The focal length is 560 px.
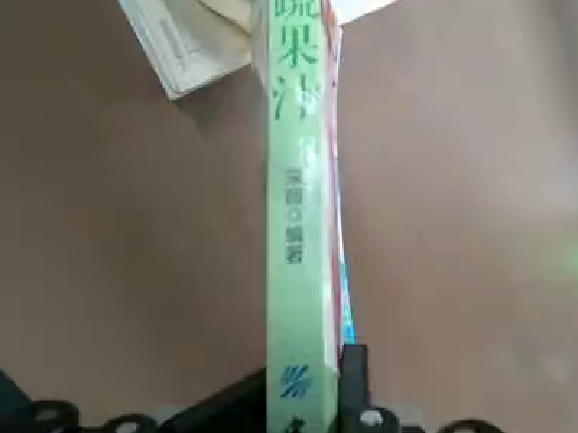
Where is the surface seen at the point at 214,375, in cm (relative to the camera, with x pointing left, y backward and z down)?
(5.4, -42.9, 11.8)

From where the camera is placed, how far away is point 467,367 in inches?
23.73

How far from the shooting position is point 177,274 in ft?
1.342

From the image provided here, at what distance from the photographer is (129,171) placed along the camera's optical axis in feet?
1.266

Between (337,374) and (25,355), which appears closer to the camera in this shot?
(337,374)

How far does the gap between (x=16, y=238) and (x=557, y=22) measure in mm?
661

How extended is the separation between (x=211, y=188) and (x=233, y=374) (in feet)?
0.470

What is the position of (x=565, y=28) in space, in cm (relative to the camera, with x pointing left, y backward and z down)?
(-36.4, -69.4, -24.9)

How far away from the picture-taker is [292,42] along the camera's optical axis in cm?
11.1

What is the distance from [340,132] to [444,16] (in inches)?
7.45

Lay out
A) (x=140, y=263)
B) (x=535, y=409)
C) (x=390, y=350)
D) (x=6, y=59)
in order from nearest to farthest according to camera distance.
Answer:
(x=6, y=59) < (x=140, y=263) < (x=390, y=350) < (x=535, y=409)

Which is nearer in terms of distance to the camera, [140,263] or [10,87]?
[10,87]

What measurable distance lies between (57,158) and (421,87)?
1.120 feet

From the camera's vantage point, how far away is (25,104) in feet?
1.145

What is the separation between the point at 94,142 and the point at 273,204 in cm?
29.3

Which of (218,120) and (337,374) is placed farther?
(218,120)

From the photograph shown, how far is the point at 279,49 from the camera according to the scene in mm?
111

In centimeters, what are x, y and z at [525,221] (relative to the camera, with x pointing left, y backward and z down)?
(-28.6, -65.6, 0.6)

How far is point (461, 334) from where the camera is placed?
594 mm

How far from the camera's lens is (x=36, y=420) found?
0.111 m

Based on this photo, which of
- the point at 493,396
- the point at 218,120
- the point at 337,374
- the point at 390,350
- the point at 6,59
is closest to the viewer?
the point at 337,374

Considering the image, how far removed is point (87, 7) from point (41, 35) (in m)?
0.035

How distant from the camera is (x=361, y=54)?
49.7cm
